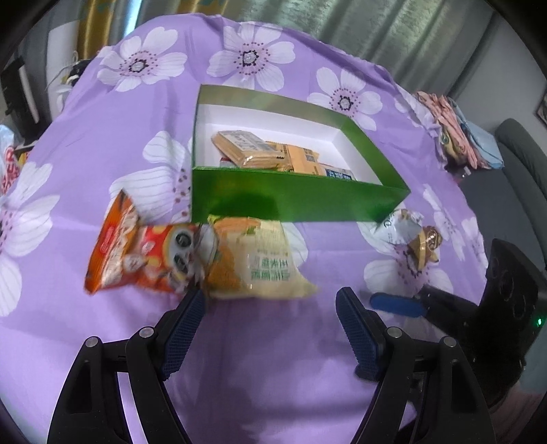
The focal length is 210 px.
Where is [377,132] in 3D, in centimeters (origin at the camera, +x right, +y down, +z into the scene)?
(32.0, -30.6, 52.6)

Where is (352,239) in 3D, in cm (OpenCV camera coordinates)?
(10.1, 0.8, 24.9)

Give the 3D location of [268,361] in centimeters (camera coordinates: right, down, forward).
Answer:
(-0.3, 9.7, 13.9)

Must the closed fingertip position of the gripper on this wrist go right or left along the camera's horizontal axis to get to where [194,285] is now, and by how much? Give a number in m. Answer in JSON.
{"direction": "left", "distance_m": 0.053}

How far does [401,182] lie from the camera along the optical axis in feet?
0.817

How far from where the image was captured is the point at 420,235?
0.831 ft

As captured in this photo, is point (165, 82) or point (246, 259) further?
point (165, 82)

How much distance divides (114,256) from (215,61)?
528 mm

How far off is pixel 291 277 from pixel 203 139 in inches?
8.88

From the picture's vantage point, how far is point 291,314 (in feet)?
0.554

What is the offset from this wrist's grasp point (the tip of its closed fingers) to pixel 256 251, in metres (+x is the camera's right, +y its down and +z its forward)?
(-0.012, -0.020, 0.034)

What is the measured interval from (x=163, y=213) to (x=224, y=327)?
4.72 inches

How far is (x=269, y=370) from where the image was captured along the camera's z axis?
13.5 cm

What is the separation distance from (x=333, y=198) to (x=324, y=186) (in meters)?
0.027

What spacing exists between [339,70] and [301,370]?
67.5 centimetres

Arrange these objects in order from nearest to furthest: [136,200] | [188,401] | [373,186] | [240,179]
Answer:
1. [188,401]
2. [240,179]
3. [136,200]
4. [373,186]

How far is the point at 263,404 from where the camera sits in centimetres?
11.6

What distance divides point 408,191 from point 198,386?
1.018 feet

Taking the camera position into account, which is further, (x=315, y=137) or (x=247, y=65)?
(x=247, y=65)

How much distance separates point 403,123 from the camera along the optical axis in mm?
513

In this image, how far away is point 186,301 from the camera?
93mm

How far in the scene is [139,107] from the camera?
26.2 centimetres

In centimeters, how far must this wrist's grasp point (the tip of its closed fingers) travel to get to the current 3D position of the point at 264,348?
5.6

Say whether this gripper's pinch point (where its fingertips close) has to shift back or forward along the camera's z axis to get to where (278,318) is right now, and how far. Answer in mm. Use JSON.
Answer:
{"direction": "forward", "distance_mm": 33}

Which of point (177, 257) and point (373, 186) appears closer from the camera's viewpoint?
point (177, 257)

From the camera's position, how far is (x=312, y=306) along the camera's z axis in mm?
180

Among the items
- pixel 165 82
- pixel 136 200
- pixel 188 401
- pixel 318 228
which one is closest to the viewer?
pixel 188 401
